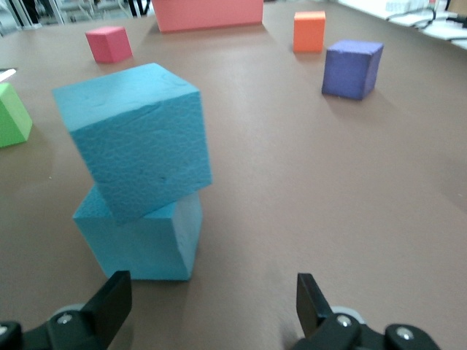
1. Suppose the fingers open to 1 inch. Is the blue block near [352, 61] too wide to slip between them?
yes
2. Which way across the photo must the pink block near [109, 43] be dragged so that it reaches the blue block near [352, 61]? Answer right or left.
right
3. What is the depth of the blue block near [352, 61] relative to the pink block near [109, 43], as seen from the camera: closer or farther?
closer
